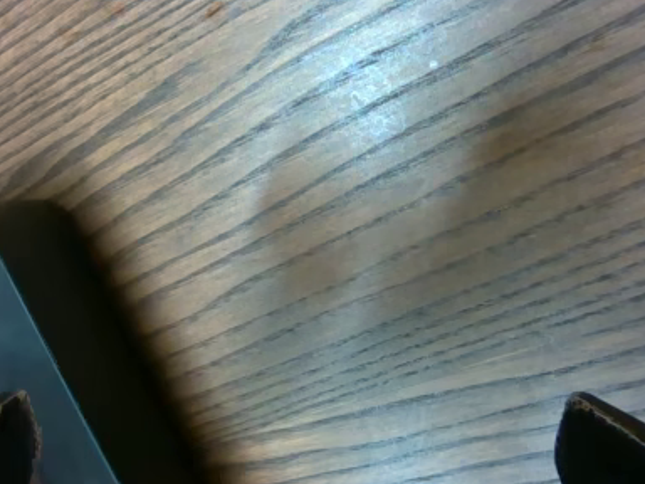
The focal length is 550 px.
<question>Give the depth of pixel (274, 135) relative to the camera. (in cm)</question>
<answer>Roughly 16 cm from the viewpoint.</answer>
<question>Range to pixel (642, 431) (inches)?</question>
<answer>Roughly 3 in from the viewpoint.</answer>
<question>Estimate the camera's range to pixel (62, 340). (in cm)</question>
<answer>It's roughly 15 cm from the lens.</answer>
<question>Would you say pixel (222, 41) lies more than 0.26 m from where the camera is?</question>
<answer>no</answer>
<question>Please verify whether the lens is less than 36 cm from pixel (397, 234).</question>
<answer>yes</answer>
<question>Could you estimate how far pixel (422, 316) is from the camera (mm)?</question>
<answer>168 mm from the camera.</answer>
